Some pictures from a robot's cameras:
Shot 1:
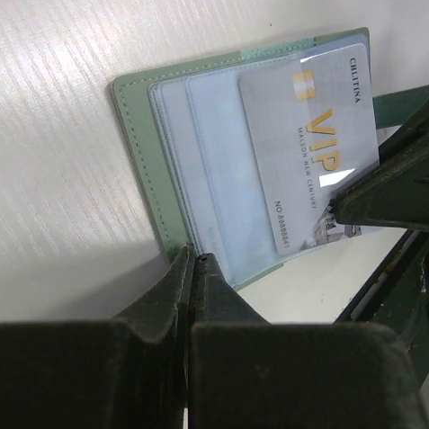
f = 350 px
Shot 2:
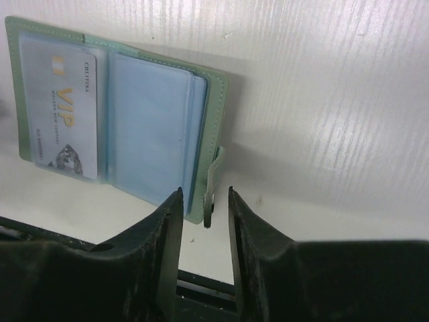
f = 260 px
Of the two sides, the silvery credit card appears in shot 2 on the left.
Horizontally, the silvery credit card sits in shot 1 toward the right.
